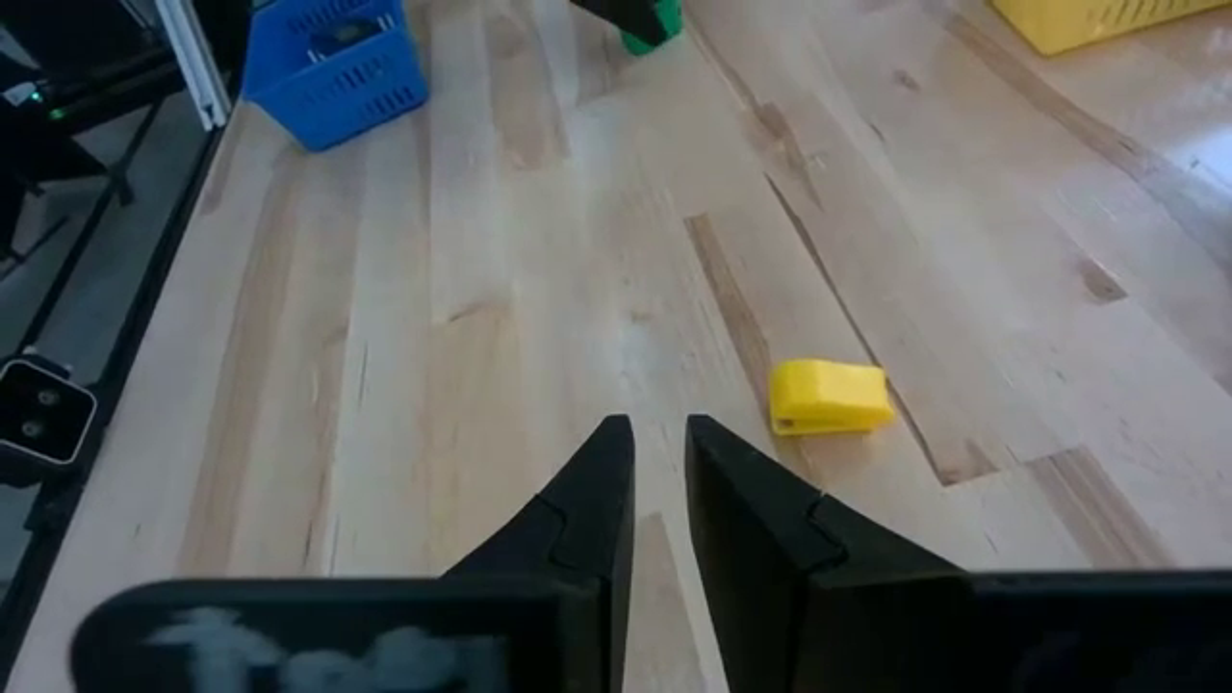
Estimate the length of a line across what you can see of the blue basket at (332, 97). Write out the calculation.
True size ≈ 12.3 cm
Edge pixels: (245, 75), (420, 75)
Size in the image = 420 − 245 = 175 px
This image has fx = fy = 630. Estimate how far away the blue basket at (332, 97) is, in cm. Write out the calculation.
Depth = focal length × true size / size in the image = 630 × 12.3 / 175 = 44.3 cm
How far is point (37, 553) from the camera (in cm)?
28.5
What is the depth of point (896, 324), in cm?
23.1
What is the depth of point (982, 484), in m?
0.190
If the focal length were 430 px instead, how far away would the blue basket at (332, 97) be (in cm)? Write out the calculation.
Depth = focal length × true size / size in the image = 430 × 12.3 / 175 = 30.2 cm
